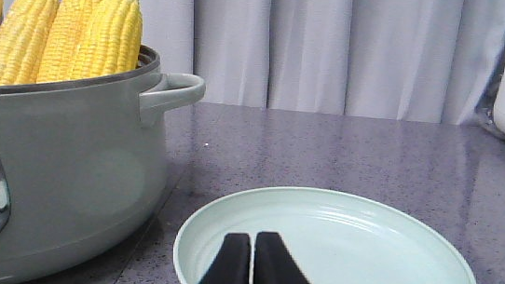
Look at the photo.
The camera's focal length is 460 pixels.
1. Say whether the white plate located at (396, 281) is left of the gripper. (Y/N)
N.
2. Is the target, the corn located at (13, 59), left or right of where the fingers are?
left
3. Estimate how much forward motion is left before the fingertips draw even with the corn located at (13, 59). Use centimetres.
27.9
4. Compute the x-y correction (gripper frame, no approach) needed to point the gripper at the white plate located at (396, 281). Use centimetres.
10.0 to the right, 12.8 down
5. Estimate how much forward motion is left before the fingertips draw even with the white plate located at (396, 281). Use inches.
6.5
